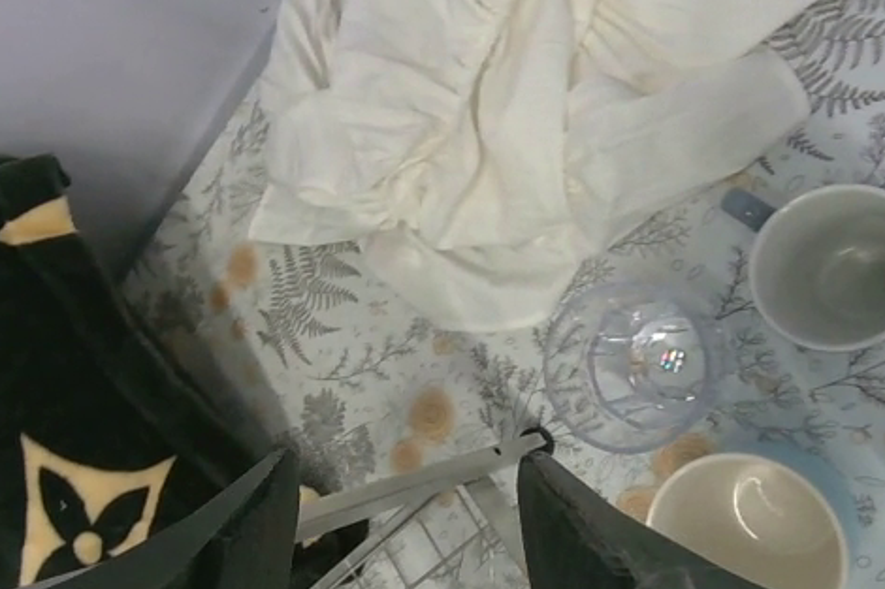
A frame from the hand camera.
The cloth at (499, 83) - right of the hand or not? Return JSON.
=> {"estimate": true}
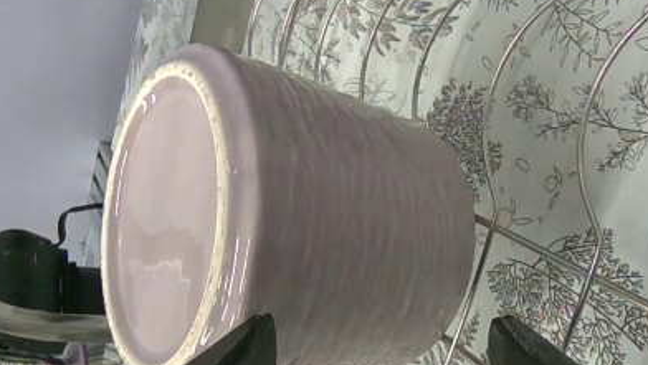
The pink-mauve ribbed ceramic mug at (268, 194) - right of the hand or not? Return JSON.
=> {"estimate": false}
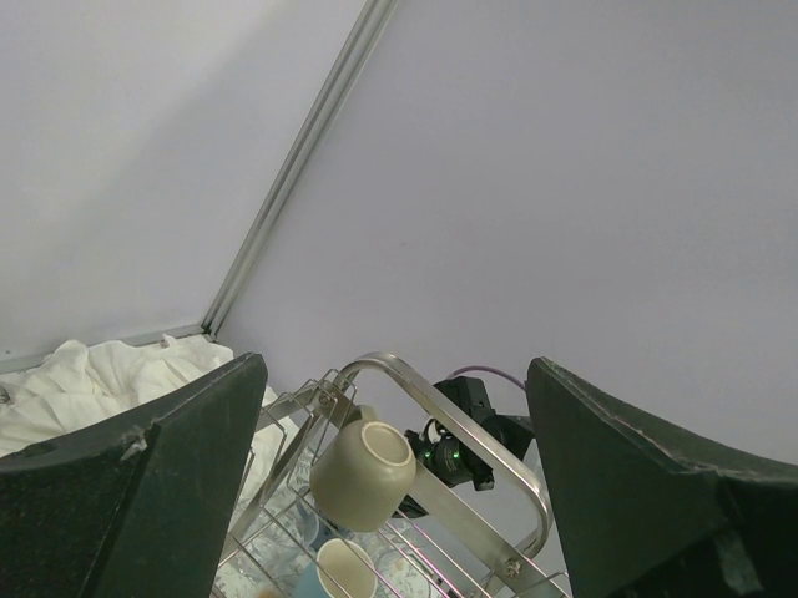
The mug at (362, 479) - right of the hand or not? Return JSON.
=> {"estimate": false}
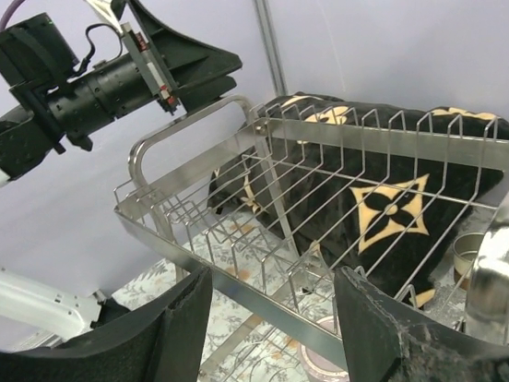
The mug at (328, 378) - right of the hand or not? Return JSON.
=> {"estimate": true}
